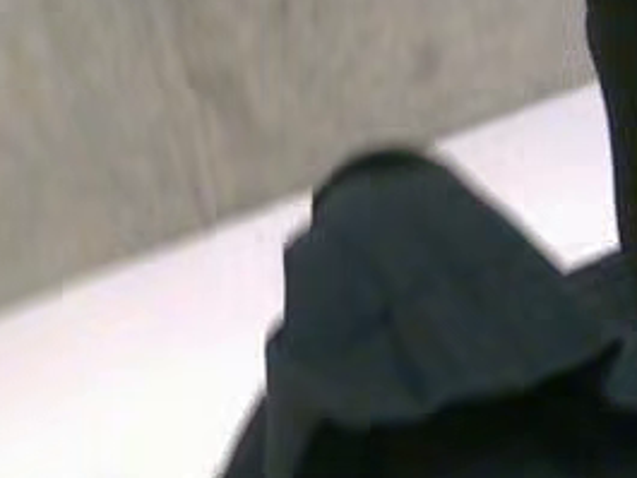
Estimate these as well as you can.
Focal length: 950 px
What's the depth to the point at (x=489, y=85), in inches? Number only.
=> 32.7
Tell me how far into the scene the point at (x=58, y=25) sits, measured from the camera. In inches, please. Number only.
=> 25.9
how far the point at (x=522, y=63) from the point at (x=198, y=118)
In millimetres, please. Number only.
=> 300
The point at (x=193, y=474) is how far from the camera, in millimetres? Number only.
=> 452
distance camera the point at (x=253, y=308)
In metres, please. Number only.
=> 0.602
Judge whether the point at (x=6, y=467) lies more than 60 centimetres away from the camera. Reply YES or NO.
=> NO.
